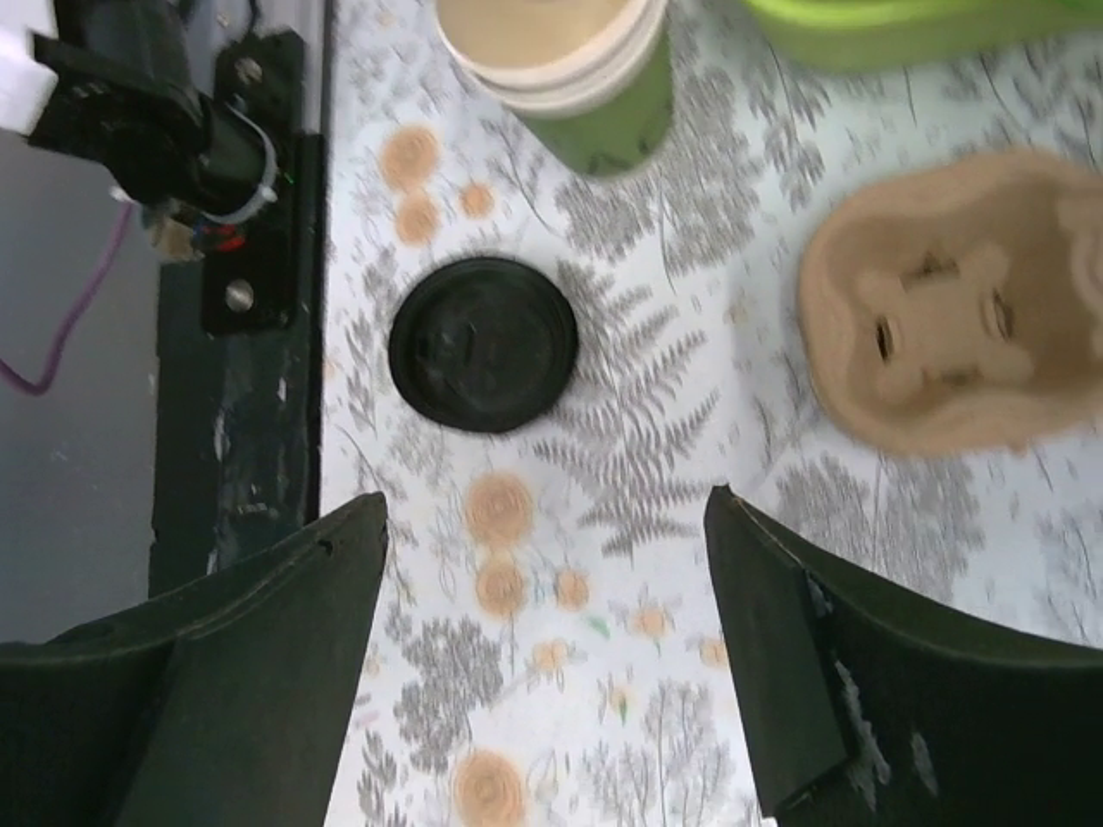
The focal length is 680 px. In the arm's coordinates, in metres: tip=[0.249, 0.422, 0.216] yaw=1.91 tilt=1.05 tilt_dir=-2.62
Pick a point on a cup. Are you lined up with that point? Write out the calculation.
Cup: at (579, 68)
Going straight down, the gripper lands at: (672, 515)
Offset right in the image ≈ -0.010 m
Offset up in the image ≈ 0.156 m
Image right, in the arm's axes = (cos(yaw), sin(yaw)) = (cos(1.91), sin(1.91)) = (-0.333, 0.943)
Image up, in the arm's axes = (-sin(yaw), cos(yaw)) = (-0.943, -0.333)
Move = offset right · image right + offset up · image up = -0.010 · (-0.333, 0.943) + 0.156 · (-0.943, -0.333) = (-0.144, -0.061) m
Goal = tip + move = (0.249, 0.422) + (-0.144, -0.061) = (0.105, 0.361) m
Length of the move = √((-0.144)² + (-0.061)²) = 0.156 m
Lined up (within 0.02 m)? 0.156 ≥ 0.02, so no
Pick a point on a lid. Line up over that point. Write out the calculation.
Lid: at (485, 335)
Going straight down, the gripper lands at: (672, 515)
Offset right in the image ≈ -0.089 m
Offset up in the image ≈ 0.092 m
Image right, in the arm's axes = (cos(yaw), sin(yaw)) = (cos(1.91), sin(1.91)) = (-0.333, 0.943)
Image up, in the arm's axes = (-sin(yaw), cos(yaw)) = (-0.943, -0.333)
Move = offset right · image right + offset up · image up = -0.089 · (-0.333, 0.943) + 0.092 · (-0.943, -0.333) = (-0.057, -0.115) m
Goal = tip + move = (0.249, 0.422) + (-0.057, -0.115) = (0.192, 0.307) m
Length of the move = √((-0.057)² + (-0.115)²) = 0.128 m
Lined up to begin with (within 0.02 m)? 0.128 ≥ 0.02, so no
